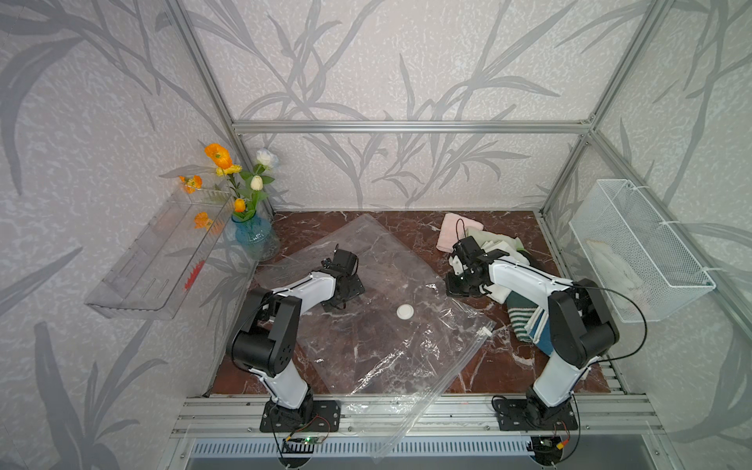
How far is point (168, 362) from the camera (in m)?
0.73
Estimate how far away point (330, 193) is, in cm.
121.2
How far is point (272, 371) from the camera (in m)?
0.47
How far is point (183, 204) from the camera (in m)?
0.77
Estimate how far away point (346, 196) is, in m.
1.22
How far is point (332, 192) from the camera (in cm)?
121.1
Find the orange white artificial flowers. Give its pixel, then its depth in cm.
(248, 185), 91.1 cm
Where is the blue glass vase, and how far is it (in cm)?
(255, 235), 98.8 cm
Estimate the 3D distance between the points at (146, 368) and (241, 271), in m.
0.43
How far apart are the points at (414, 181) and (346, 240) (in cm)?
36.3
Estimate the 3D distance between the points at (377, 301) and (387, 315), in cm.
5.8
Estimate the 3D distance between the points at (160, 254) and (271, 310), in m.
0.40
